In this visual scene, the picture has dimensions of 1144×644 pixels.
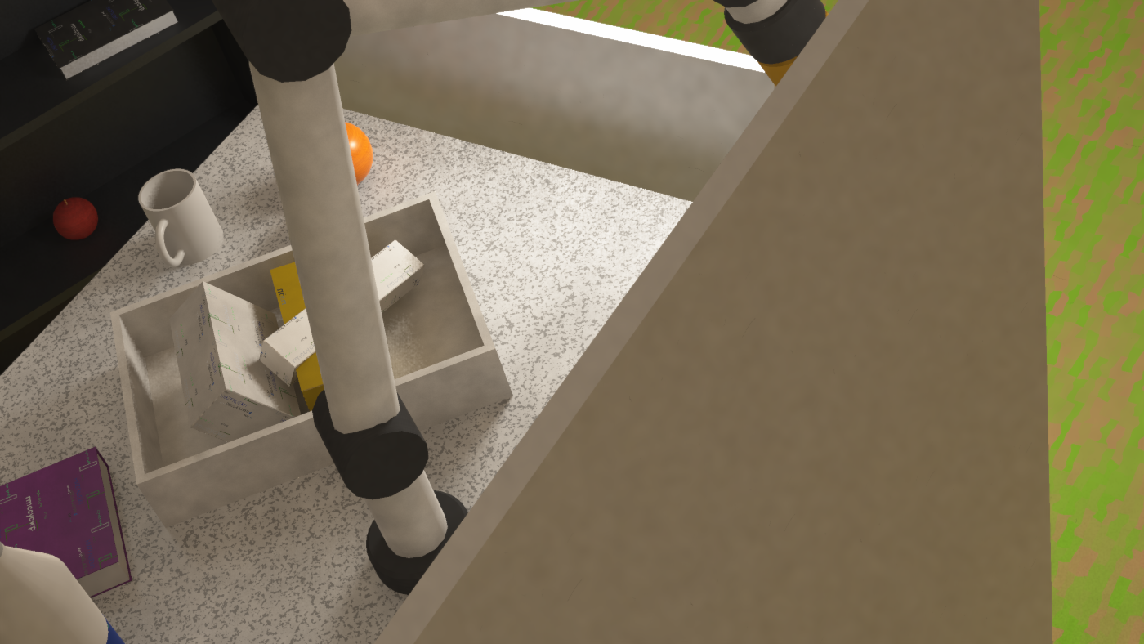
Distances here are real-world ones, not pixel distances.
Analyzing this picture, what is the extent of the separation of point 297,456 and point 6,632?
16.03 inches

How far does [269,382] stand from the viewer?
1771 mm

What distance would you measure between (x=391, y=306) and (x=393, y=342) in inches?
2.22

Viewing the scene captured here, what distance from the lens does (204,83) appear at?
2.861 m

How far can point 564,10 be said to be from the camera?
3419 mm

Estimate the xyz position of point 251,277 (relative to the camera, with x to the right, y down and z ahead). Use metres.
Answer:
(-0.354, -0.049, 1.894)

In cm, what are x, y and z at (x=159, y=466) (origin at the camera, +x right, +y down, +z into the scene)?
(-43.0, 15.1, 179.1)

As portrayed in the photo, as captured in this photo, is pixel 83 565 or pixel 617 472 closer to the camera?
pixel 617 472

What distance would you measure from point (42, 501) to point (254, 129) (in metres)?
0.604

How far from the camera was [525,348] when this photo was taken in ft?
5.953

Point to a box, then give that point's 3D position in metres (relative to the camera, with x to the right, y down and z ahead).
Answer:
(228, 365), at (-0.348, 0.044, 1.737)

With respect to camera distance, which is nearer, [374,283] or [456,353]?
[374,283]

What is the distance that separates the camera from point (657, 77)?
190.4 centimetres

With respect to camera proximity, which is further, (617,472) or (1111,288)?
(1111,288)

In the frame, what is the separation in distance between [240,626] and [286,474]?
0.174 metres

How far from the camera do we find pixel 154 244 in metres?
2.060

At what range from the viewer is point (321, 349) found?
1426mm

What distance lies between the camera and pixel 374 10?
4.030 feet
